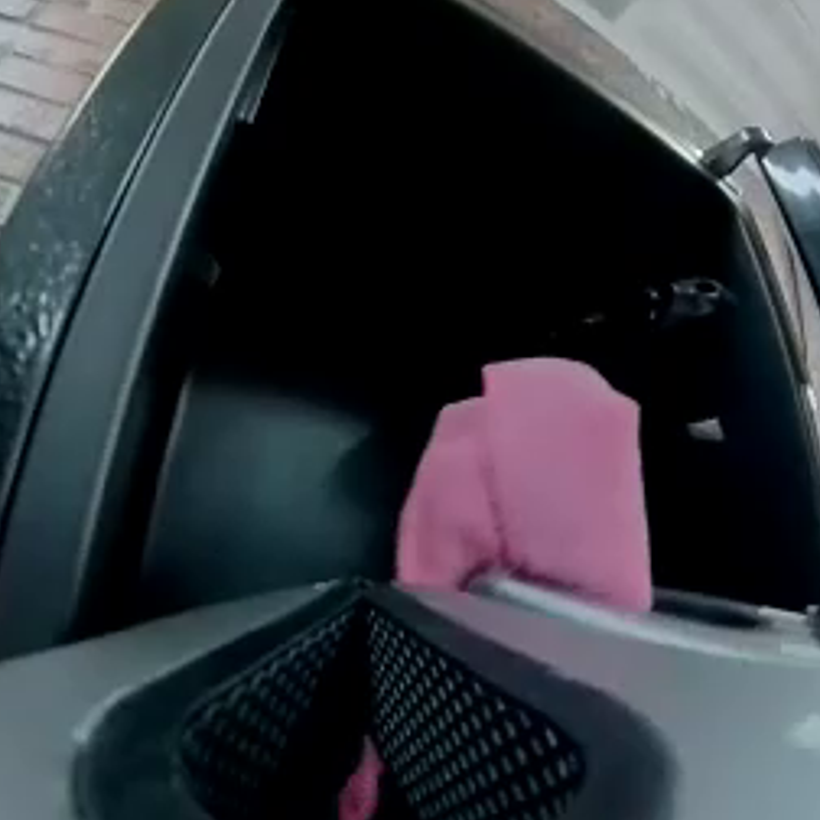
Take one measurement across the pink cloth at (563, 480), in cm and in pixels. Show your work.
True size ~ 6.8 cm
Edges: (421, 466), (641, 489)
Apparent size = sqrt((641 - 421)**2 + (489 - 466)**2) = 221 px
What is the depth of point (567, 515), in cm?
12.9
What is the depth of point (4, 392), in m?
0.07
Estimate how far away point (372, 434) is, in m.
0.45
